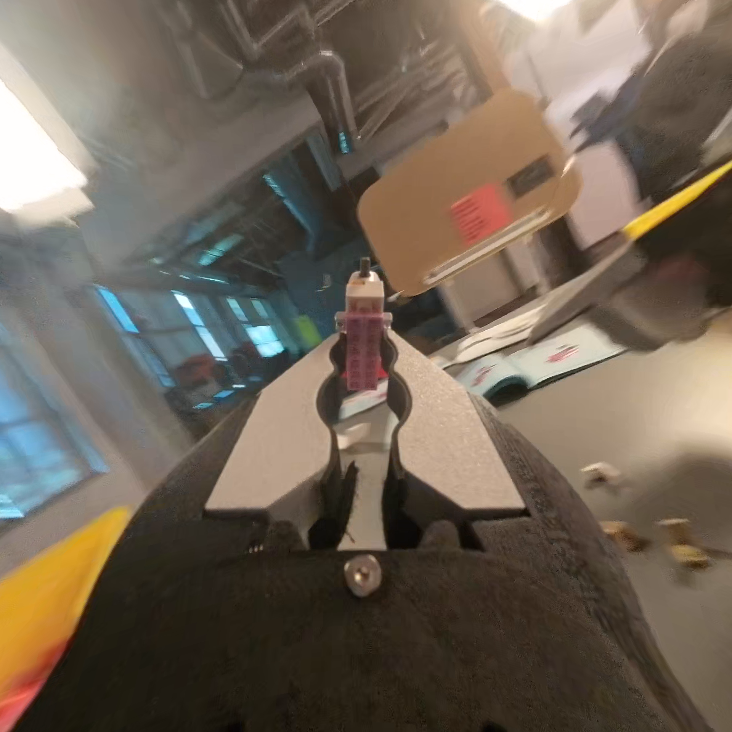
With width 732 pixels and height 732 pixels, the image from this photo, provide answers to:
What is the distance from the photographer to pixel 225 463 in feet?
0.240

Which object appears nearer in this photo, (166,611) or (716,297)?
(166,611)

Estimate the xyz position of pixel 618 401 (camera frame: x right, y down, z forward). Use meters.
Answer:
(0.212, 0.030, 0.257)

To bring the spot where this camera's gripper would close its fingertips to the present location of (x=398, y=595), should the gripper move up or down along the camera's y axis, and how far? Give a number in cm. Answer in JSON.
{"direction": "down", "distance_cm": 5.1}

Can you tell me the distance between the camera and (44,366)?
2836 millimetres

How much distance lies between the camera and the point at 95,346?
9.598ft

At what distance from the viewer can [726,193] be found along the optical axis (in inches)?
5.53

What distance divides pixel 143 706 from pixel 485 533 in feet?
0.185

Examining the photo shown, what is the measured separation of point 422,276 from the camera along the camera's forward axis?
57.1 cm

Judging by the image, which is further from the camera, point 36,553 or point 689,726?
point 36,553

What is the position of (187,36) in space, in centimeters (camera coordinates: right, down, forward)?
(-112.0, -206.6, 192.5)

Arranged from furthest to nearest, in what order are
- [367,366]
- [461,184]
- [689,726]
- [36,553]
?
[36,553] → [461,184] → [367,366] → [689,726]

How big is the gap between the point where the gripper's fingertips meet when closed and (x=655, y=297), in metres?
0.157

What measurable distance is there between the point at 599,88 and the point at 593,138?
310.4 cm

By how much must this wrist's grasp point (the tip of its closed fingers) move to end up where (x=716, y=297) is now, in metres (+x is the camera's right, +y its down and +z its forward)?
(0.178, -0.020, 0.004)

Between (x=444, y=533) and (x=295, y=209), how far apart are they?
5.325m

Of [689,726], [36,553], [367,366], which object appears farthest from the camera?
[36,553]

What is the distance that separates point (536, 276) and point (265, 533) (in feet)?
15.516

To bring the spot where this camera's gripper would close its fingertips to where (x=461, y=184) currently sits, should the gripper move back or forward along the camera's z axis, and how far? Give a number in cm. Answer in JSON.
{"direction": "forward", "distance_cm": 39.2}

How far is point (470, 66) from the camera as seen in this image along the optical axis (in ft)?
8.340

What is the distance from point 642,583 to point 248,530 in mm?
181

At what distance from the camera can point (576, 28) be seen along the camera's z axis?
12.930 feet

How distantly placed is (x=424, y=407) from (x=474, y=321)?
4.254 m

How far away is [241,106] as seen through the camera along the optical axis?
254.1cm

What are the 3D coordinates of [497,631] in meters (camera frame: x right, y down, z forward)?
(0.019, 0.038, 0.044)

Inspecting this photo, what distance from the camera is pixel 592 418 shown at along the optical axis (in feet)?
0.832
